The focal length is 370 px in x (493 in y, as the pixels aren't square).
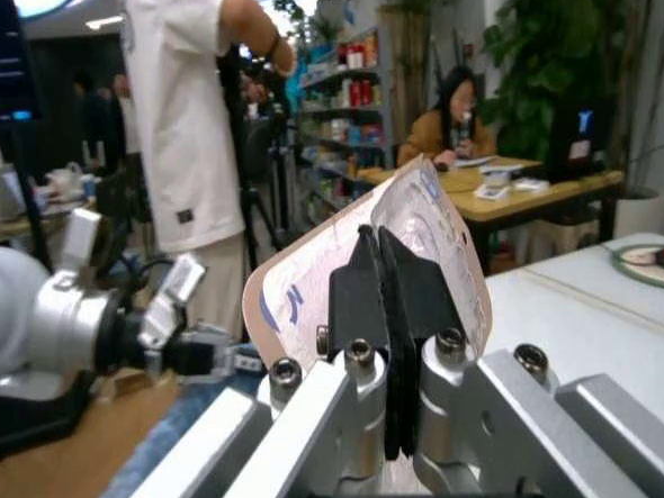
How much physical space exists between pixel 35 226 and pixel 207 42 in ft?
4.67

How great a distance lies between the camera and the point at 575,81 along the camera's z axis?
7.321 ft

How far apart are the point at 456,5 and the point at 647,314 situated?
3525 mm

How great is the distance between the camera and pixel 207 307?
1153 mm

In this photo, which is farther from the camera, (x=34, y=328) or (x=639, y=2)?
(x=639, y=2)

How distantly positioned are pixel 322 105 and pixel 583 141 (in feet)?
9.33

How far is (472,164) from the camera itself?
6.739 feet

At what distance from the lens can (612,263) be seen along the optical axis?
2.598ft

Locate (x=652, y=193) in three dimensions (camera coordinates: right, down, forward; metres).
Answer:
(1.902, -0.245, 2.107)

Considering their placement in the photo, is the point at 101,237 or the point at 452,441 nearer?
the point at 452,441

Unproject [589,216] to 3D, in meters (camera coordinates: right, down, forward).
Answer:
(1.468, -0.140, 2.037)

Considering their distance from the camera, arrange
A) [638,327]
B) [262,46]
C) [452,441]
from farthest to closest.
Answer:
[262,46] > [638,327] > [452,441]

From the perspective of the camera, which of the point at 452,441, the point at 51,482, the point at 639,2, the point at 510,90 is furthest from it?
the point at 510,90

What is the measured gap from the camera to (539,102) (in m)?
2.36

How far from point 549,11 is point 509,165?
3.277ft

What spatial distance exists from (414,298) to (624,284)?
0.83m

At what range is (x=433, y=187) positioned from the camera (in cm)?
20.1

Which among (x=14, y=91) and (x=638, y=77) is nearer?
(x=14, y=91)

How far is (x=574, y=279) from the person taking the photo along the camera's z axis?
0.76 meters

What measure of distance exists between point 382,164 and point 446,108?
1038 millimetres

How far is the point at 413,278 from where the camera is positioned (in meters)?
0.11

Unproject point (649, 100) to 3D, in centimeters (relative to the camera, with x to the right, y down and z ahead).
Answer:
(193.5, -67.7, 216.0)

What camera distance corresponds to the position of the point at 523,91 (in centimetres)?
246.5
